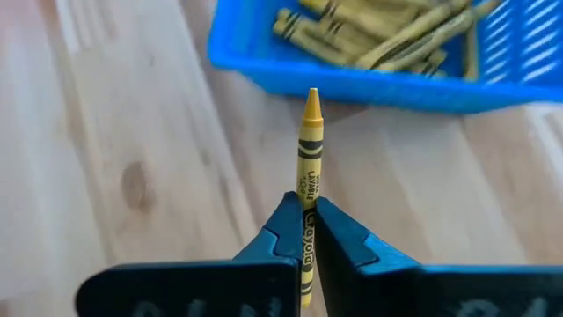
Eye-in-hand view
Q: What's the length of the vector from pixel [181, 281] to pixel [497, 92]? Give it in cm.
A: 13.0 cm.
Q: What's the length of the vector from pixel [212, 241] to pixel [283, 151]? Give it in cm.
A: 6.9 cm.
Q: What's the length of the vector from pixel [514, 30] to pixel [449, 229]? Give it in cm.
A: 10.9 cm.
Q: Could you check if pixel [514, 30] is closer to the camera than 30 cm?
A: Yes.
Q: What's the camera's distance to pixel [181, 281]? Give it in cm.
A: 3.6 cm.
